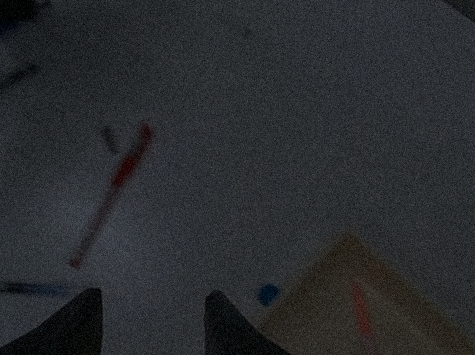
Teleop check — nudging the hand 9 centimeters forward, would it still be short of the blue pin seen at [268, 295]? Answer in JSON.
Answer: {"estimate": true}
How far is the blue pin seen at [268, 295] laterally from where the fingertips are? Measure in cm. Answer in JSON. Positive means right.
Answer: {"right_cm": 8.2}
